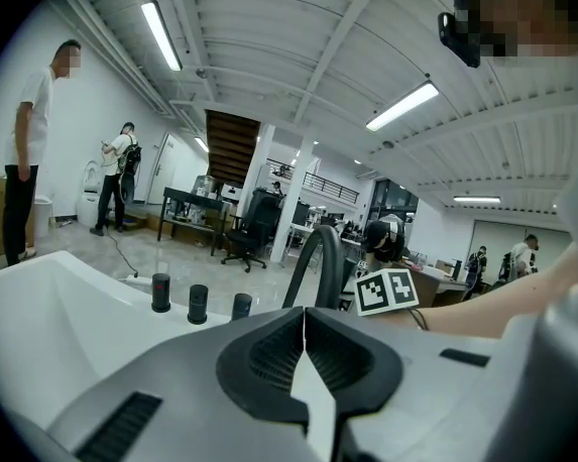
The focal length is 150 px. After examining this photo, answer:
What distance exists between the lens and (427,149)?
207.1 centimetres

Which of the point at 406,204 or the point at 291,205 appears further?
the point at 406,204

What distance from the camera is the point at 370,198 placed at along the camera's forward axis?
532.6 cm

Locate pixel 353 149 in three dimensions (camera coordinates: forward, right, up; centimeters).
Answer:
(306.1, 145.0, 187.6)

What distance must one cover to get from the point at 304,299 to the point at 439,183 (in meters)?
4.392

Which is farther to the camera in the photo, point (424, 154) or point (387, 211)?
point (387, 211)

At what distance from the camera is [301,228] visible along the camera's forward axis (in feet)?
9.470

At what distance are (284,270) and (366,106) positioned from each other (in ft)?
10.074

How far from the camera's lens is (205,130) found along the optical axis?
3.935 meters

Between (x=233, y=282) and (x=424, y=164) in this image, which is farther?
(x=424, y=164)

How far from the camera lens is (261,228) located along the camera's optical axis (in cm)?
214.5

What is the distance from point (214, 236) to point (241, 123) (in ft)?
8.845

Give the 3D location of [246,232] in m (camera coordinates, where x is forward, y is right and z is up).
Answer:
(2.816, -0.793, -0.028)

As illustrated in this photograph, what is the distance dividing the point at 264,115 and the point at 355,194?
4.411 meters

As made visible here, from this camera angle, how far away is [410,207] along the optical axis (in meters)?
4.649

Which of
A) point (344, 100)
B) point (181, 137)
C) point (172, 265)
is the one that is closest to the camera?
point (172, 265)

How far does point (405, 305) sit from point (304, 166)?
118.84 inches

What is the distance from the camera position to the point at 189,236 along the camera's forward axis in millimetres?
2720

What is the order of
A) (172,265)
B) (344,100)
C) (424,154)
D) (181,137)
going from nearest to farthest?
(172,265)
(344,100)
(424,154)
(181,137)

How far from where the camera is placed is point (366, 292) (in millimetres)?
231

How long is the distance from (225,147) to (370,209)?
17.953ft

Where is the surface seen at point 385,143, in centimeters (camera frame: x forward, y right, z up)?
(204.3, 158.5, 147.2)

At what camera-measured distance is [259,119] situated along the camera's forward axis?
2693mm
